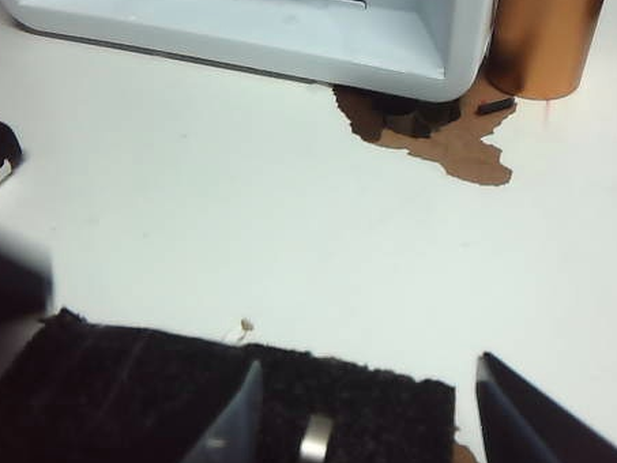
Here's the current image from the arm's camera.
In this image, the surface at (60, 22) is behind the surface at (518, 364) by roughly 0.143 meters.
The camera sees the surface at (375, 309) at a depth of 0.203 meters.
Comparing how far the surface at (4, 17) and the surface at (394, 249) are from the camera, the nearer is the surface at (394, 249).
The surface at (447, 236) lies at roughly 0.224 meters from the camera.
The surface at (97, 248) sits 0.227 meters from the camera.
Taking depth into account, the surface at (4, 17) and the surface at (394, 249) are 0.273 meters apart.
